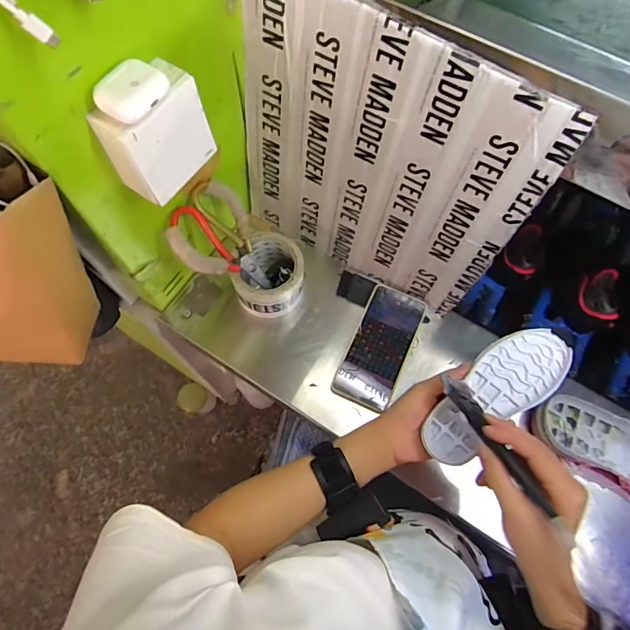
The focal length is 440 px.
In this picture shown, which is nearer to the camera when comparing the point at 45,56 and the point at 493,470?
the point at 45,56

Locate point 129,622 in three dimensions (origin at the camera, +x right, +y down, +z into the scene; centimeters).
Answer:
(-8.0, 13.2, 18.8)

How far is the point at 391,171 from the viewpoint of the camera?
0.483 meters

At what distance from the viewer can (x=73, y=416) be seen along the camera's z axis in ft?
4.228

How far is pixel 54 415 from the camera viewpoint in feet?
4.219

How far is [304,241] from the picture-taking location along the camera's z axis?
670 millimetres

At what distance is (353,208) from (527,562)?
413 millimetres

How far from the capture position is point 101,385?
1.324 meters

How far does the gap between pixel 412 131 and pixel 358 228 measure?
16.7 cm

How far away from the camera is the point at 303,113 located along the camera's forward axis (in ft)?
1.595

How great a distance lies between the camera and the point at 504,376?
45.5 cm

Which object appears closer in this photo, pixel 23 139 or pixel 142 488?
pixel 23 139

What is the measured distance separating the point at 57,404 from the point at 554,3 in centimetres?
144.6

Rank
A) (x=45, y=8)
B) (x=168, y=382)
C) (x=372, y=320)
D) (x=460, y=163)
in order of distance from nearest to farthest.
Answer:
(x=45, y=8), (x=460, y=163), (x=372, y=320), (x=168, y=382)

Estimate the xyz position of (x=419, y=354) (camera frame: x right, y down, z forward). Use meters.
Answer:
(0.179, 0.068, 0.746)

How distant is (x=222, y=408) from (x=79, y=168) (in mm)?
1012

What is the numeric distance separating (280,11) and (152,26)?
128mm

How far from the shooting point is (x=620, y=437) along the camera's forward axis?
547 millimetres

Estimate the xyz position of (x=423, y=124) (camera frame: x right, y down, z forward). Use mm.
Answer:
(104, -183, 420)

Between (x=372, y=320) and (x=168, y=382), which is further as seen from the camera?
(x=168, y=382)

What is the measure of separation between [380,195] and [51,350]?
39.2 cm

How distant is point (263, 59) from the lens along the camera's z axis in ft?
1.515

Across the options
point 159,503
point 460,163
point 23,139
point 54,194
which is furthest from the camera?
point 159,503
